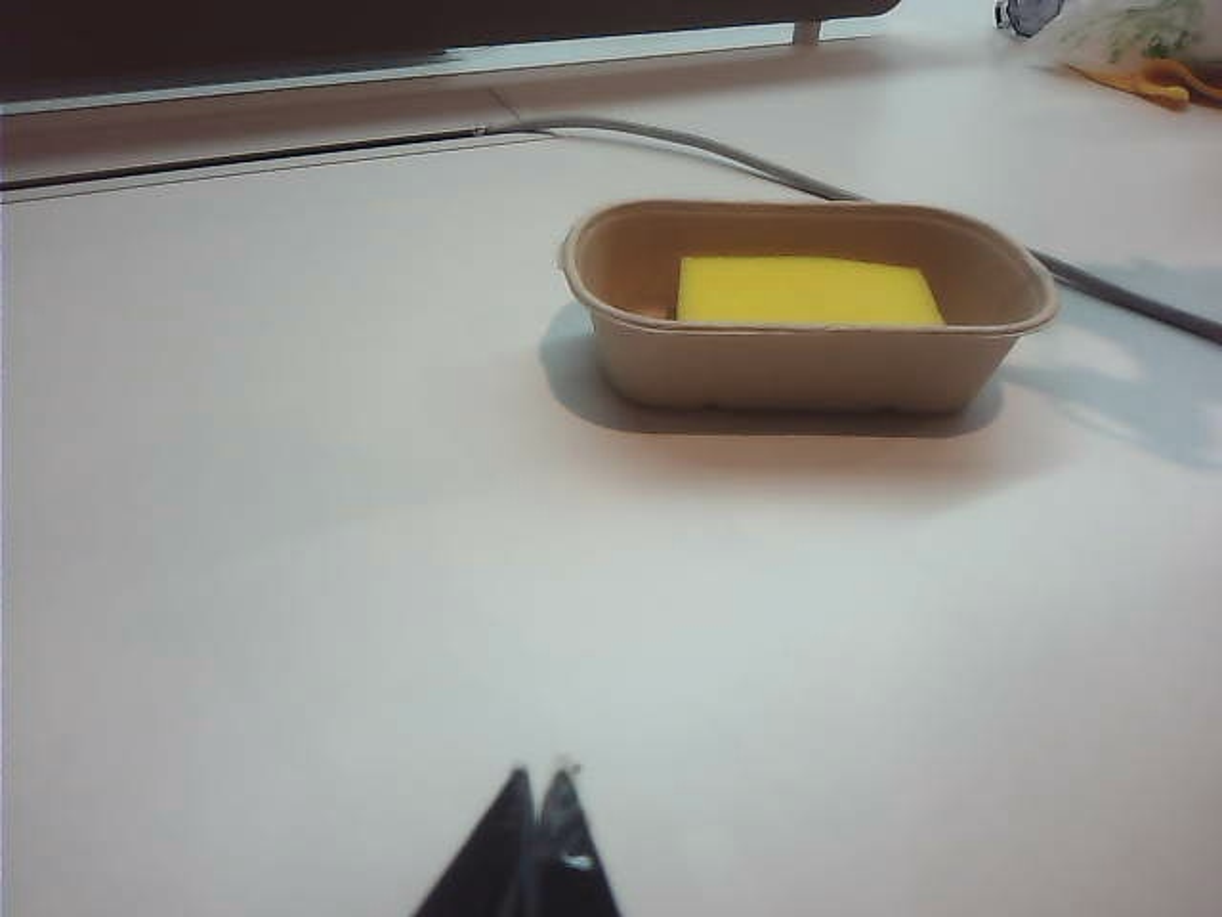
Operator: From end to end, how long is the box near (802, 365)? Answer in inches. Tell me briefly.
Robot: The length of the box near (802, 365) is about 6.8 inches.
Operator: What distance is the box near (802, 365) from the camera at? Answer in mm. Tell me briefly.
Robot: The distance between the lens and the box near (802, 365) is 311 millimeters.
